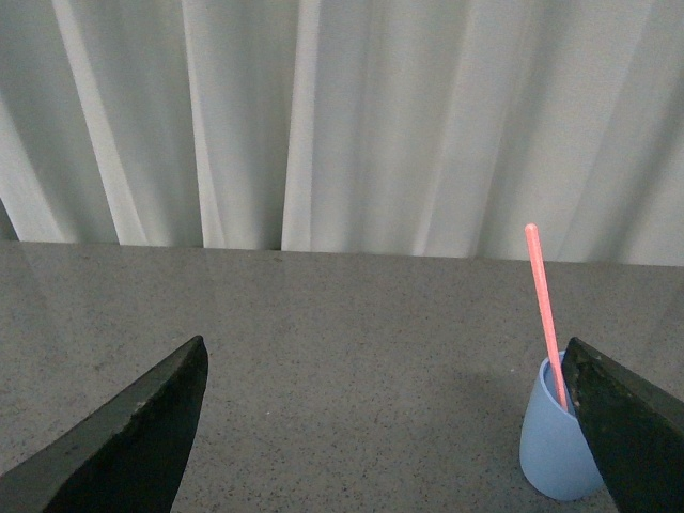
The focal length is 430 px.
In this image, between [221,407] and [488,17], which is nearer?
[221,407]

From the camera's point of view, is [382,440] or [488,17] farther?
[488,17]

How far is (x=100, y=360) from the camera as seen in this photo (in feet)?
1.49

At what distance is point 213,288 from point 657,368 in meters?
0.54

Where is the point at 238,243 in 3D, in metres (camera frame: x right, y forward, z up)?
(-0.159, 0.660, 0.030)

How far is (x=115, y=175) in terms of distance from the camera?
22.83 inches

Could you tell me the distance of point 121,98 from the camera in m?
0.53

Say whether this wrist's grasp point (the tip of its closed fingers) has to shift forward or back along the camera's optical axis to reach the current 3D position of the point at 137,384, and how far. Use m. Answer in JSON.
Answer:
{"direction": "back", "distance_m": 0.022}

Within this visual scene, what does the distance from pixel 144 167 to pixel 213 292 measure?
0.20 m

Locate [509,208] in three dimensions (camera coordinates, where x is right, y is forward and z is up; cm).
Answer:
(24.9, 63.2, 8.0)

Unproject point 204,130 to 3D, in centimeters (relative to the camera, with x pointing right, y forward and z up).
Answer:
(-17.2, 53.5, 16.6)

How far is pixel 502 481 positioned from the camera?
34.9 cm

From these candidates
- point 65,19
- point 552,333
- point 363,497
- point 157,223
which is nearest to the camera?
point 552,333

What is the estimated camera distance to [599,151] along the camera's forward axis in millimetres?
559

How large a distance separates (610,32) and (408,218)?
32.6 cm

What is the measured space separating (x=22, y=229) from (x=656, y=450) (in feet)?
2.62

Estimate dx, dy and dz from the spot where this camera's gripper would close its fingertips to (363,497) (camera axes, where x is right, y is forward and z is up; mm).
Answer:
(9, 233, -164)

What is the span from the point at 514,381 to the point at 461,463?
0.12 meters

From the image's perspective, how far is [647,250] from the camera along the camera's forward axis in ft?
2.15

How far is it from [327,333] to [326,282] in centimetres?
11.0

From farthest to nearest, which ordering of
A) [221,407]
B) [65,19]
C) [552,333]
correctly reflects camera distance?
[65,19]
[221,407]
[552,333]

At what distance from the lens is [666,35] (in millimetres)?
488

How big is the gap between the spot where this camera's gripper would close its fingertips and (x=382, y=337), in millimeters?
405

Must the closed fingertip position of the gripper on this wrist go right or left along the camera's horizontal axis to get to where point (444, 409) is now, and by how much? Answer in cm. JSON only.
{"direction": "right", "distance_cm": 9.0}

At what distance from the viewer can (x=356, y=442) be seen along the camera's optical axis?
377 mm

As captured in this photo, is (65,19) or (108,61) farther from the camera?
(108,61)

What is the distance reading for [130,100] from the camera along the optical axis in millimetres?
539
